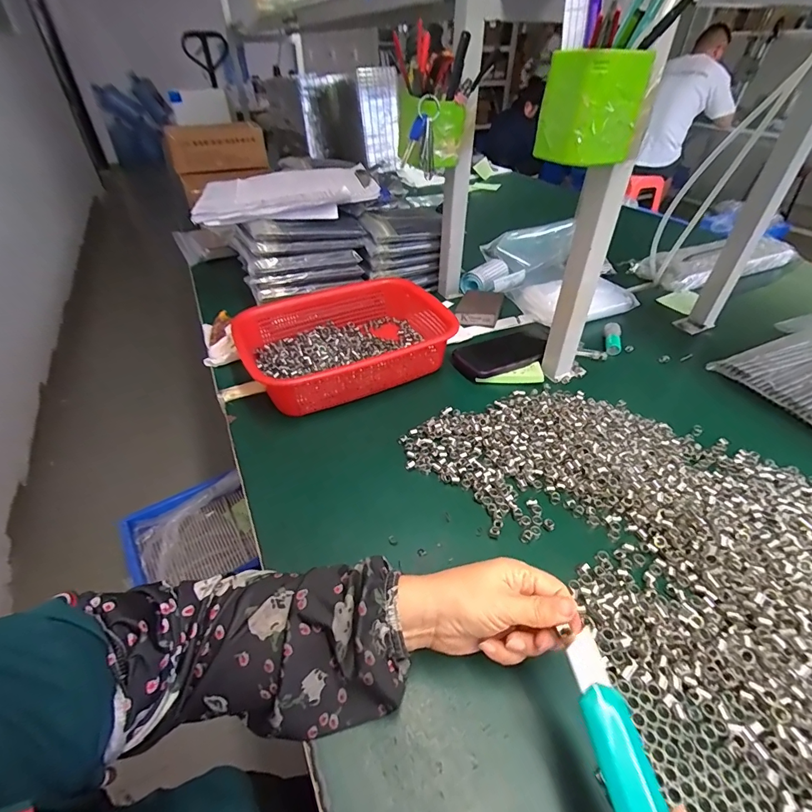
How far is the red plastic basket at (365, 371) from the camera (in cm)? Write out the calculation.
Edge pixels: (244, 369), (455, 316)
Real span ≈ 31.6 cm
Apparent span = √((455 − 244)² + (369 − 316)²) = 218 px
Focal length ≈ 420 px
Distance = focal length × real span / apparent span = 420 × 31.6 / 218 = 60.9 cm
